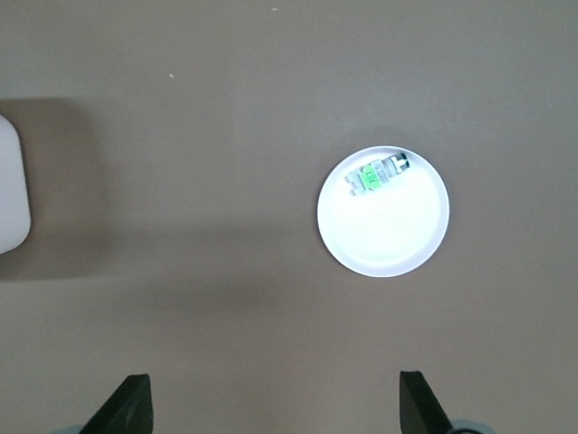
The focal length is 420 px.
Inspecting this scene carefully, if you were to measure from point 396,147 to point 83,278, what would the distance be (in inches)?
19.40

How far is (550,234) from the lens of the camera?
59.5 cm

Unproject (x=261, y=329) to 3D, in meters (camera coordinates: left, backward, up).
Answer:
(0.040, -0.630, -0.169)

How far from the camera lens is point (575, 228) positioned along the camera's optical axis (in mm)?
592

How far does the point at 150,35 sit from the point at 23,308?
0.443 metres

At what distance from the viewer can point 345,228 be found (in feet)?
1.982

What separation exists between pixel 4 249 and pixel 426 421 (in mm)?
609

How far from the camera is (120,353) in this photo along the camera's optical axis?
2.112 feet

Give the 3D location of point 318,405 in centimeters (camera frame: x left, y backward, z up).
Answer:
(-4.6, -64.2, -29.1)

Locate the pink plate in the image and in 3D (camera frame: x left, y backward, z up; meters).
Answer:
[384,212], at (-0.137, -0.599, 0.007)

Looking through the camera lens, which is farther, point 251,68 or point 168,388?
point 168,388

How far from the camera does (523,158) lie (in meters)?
0.584

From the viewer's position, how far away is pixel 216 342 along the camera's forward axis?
636mm

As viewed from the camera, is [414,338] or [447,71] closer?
[447,71]

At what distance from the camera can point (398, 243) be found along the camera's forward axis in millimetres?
603

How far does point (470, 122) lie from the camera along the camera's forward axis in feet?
1.905

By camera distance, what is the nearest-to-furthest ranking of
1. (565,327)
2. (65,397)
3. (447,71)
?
(447,71) < (565,327) < (65,397)

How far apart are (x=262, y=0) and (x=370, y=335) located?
1.632ft
